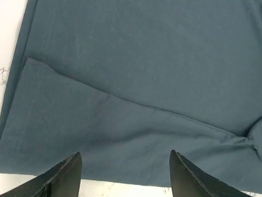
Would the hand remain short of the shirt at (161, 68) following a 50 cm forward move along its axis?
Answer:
No.
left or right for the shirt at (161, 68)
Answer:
right
